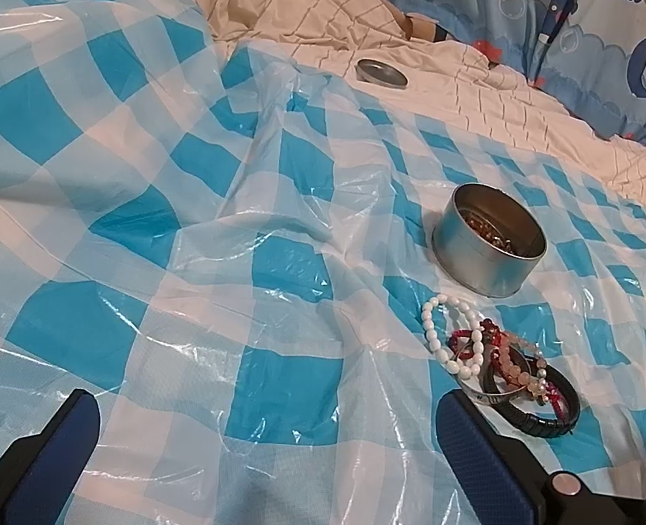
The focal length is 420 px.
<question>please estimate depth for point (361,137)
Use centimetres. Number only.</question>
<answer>41.9</answer>
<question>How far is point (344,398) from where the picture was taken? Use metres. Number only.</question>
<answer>0.203</answer>
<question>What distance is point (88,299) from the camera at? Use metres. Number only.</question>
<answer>0.187</answer>
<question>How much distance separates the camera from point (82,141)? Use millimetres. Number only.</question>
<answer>223</answer>
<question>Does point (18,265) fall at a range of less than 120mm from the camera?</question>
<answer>No.</answer>
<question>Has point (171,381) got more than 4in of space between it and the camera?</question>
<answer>Yes.</answer>
